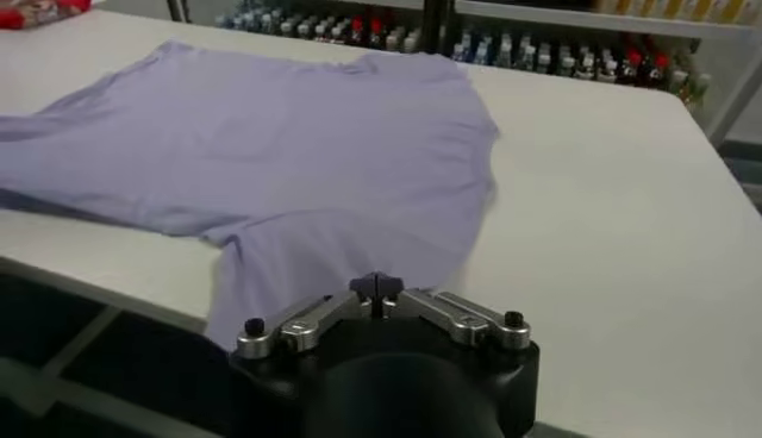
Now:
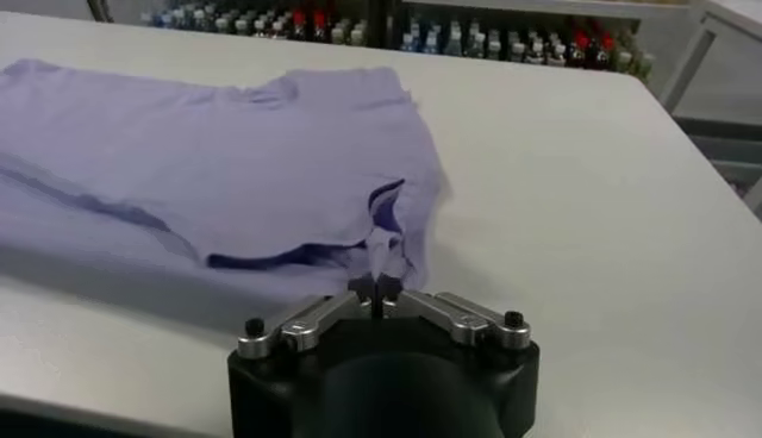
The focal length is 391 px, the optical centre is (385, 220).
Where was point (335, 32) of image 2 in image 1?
[389, 39]
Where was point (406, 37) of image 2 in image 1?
[457, 47]
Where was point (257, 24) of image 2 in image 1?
[318, 29]
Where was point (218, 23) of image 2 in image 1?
[283, 26]
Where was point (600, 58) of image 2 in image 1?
[653, 76]
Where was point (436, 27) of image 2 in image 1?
[487, 39]
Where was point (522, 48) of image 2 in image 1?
[571, 62]
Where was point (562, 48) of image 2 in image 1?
[614, 64]
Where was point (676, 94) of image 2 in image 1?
[732, 116]
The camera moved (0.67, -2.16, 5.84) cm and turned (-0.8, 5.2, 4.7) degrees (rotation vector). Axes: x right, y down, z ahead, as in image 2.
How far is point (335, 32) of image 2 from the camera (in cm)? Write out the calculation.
In image 1: (389, 39)
Lens distortion: small
With the camera's turn undone = (389, 39) rotated by (0.8, -5.2, -4.7) degrees = (338, 33)
Disparity in x = 338 - 335 = 3 px, too small to triangulate
Depth by eye: about 138.4 cm
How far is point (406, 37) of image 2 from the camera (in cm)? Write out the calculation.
In image 1: (457, 47)
Lens distortion: small
With the camera's turn undone = (457, 47) rotated by (0.8, -5.2, -4.7) degrees = (407, 38)
Disparity in x = 407 - 406 = 1 px, too small to triangulate
Depth by eye: about 138.2 cm
